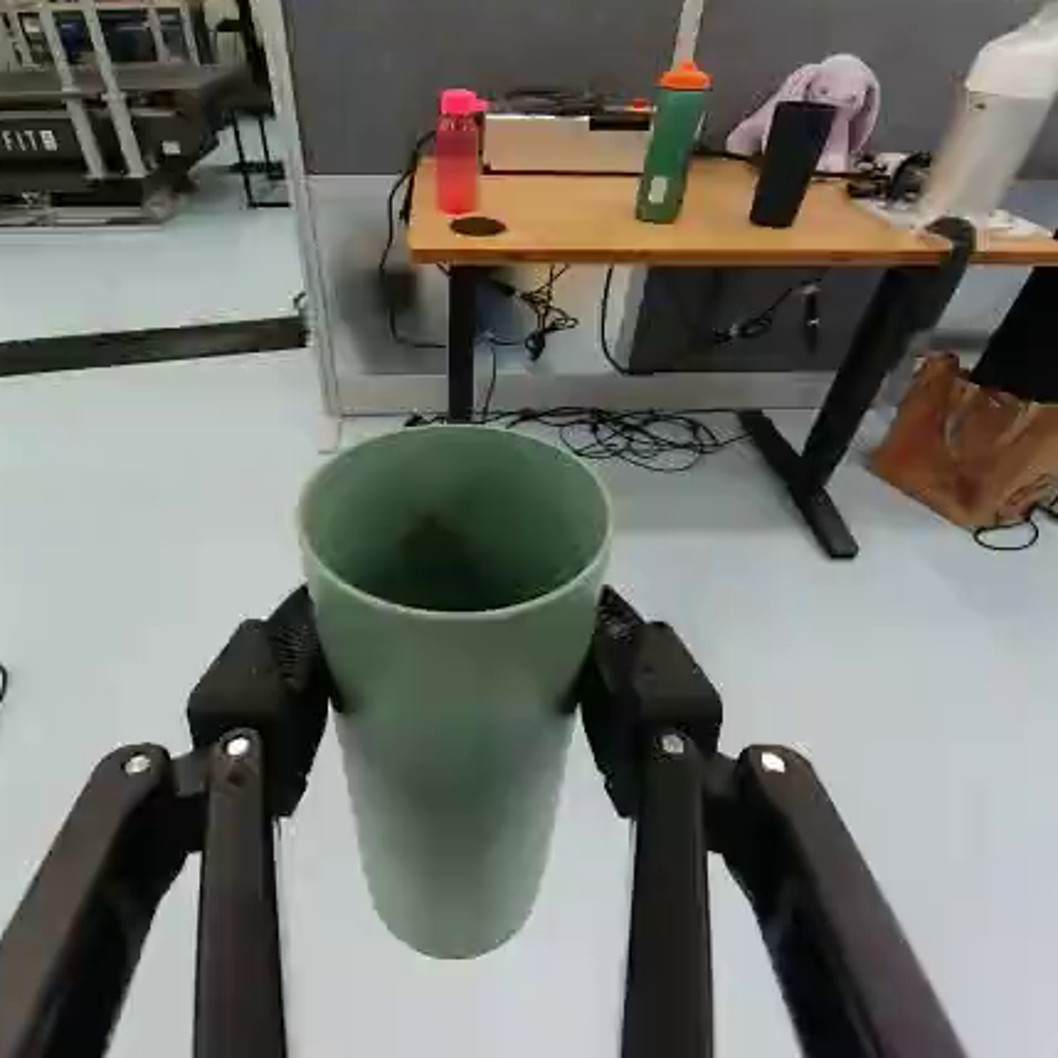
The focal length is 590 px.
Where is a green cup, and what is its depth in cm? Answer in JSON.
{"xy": [459, 738], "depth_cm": 13.5}
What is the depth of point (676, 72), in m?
0.824
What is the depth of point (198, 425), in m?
1.658
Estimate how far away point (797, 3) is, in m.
1.155
